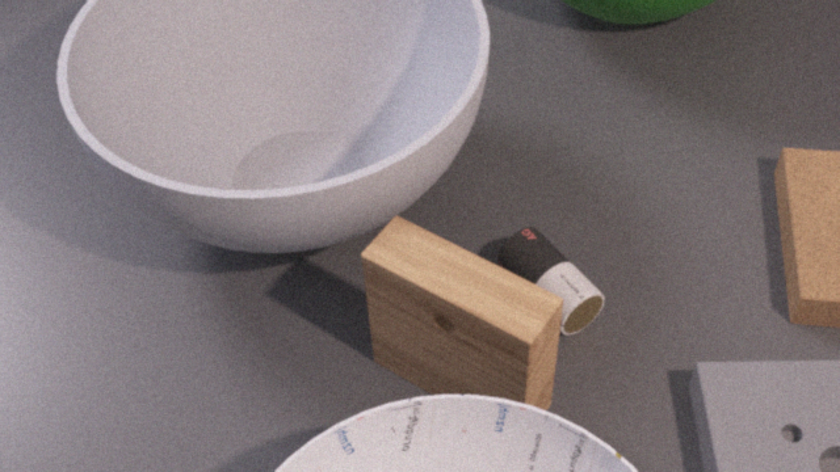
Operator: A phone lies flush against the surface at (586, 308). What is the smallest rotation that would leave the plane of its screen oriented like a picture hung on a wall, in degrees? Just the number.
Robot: 0
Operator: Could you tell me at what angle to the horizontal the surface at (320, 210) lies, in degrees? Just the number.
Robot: 84
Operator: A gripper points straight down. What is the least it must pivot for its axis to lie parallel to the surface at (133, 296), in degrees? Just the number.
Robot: 90
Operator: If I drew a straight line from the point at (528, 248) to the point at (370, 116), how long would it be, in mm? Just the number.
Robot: 133
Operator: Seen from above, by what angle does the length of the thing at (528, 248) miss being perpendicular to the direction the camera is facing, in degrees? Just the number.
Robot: 56
